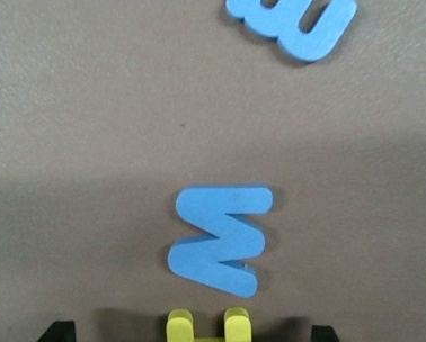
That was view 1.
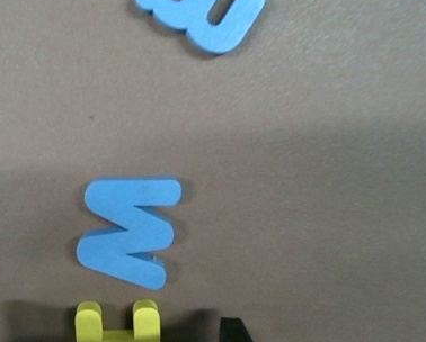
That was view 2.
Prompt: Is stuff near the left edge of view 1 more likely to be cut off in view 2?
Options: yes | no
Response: yes

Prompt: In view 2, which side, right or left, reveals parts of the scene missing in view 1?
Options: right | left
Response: right

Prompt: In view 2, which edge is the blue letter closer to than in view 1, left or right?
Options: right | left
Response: left

